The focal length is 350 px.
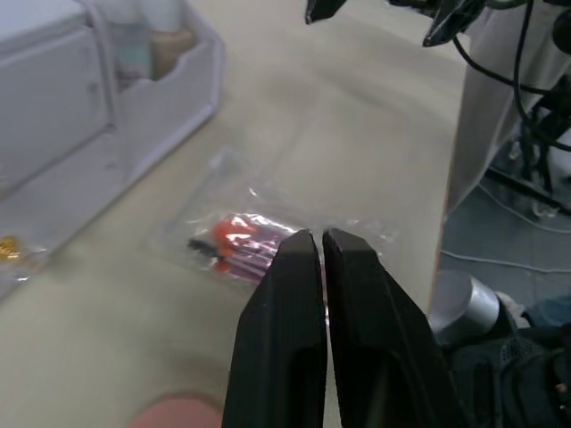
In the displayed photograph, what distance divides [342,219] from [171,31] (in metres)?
0.18

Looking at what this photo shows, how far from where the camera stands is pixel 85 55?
0.15 meters

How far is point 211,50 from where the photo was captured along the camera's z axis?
0.27m

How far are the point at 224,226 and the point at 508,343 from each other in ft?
0.99

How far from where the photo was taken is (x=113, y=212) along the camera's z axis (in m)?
0.23

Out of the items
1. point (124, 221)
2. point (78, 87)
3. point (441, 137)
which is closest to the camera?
point (78, 87)

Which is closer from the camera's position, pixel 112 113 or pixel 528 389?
pixel 112 113

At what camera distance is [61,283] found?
0.20 metres

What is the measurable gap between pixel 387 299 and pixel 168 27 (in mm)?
234

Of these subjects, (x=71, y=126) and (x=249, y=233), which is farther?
(x=249, y=233)

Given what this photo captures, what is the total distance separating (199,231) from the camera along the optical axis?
24.3 centimetres

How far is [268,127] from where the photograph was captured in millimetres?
336

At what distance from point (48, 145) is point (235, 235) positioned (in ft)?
0.42

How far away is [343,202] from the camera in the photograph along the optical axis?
0.29m

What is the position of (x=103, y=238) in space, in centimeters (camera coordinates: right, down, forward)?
(-11.5, 1.7, 22.1)

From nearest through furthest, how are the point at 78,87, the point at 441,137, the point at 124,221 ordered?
the point at 78,87 → the point at 124,221 → the point at 441,137

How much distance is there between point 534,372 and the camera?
297 millimetres

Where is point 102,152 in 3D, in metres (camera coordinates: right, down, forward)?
(-0.096, -0.031, 0.183)

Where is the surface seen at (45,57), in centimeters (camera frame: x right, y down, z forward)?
(-9.2, -5.9, 13.4)

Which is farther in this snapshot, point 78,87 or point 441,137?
point 441,137

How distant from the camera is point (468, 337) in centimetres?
39.3

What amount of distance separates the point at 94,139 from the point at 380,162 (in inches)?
9.91

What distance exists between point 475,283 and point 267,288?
417mm
